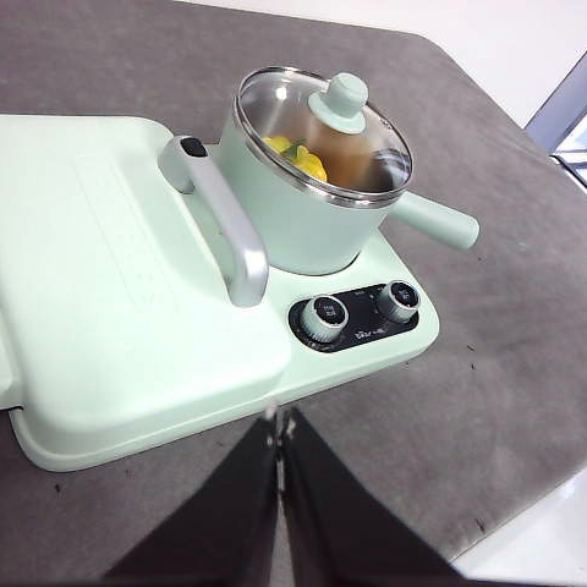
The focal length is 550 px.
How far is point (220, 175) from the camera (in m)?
0.39
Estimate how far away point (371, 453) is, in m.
0.45
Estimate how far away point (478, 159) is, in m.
0.86
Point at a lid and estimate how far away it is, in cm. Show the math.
Position in the image: (311, 125)
Opposite edges: (239, 88), (410, 173)
Span in pixels = sqrt((410 - 239)^2 + (173 - 88)^2) = 191 px
Actual span ≈ 15.2 cm
Depth = focal length * actual span / span in pixels = 550 * 15.2 / 191 = 43.8 cm
